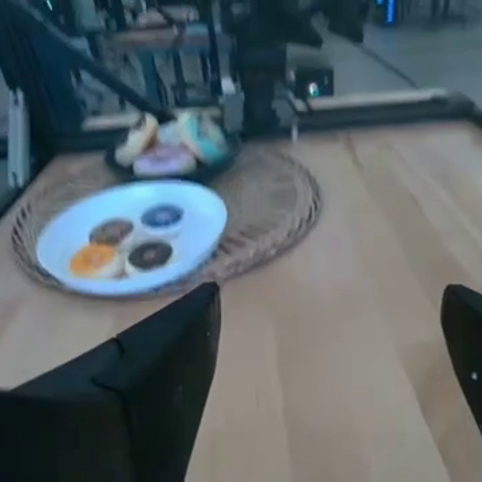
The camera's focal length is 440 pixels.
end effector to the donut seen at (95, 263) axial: 11.0 inches.
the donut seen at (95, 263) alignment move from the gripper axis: Left: 7.5 inches; down: 4.3 inches.
